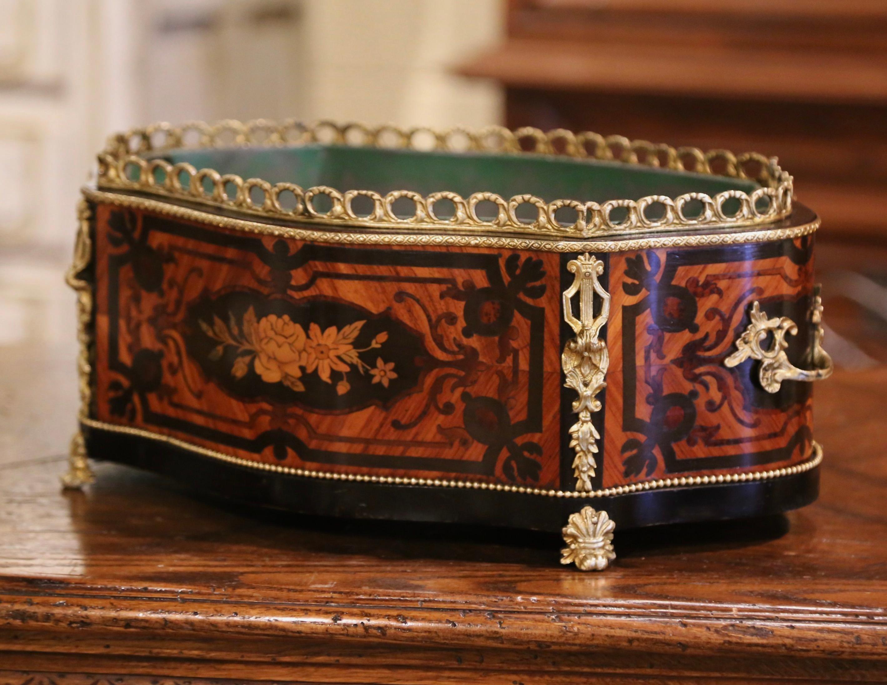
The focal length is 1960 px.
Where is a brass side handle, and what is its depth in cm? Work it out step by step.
Position in the image: (778, 346)
Edge pixels: (736, 347), (828, 353)
Size in pixels = sqrt((828 - 736)**2 + (353 - 347)**2) = 92 px
Real size ~ 4.7 cm
Depth = focal length * real size / size in pixels = 1960 * 4.7 / 92 = 100.1 cm
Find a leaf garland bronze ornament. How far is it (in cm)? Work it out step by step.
Position in the image: (585, 362)
Edge pixels: (584, 491), (587, 254)
Size in pixels = sqrt((587 - 584)**2 + (491 - 254)**2) = 237 px
Real size ~ 11.6 cm
Depth = focal length * real size / size in pixels = 1960 * 11.6 / 237 = 95.9 cm
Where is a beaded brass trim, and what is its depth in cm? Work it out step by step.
Position in the image: (437, 481)
Edge pixels: (81, 423), (815, 465)
Size in pixels = sqrt((815 - 81)**2 + (465 - 423)**2) = 735 px
Real size ~ 37.9 cm
Depth = focal length * real size / size in pixels = 1960 * 37.9 / 735 = 101.1 cm
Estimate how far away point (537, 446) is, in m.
0.979
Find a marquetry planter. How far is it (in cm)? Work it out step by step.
Position in the image: (450, 324)
Edge pixels: (82, 298), (828, 356)
Size in pixels = sqrt((828 - 82)**2 + (356 - 298)**2) = 748 px
Real size ~ 38.0 cm
Depth = focal length * real size / size in pixels = 1960 * 38.0 / 748 = 99.6 cm
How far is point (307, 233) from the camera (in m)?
0.981
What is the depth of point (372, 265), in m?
0.978
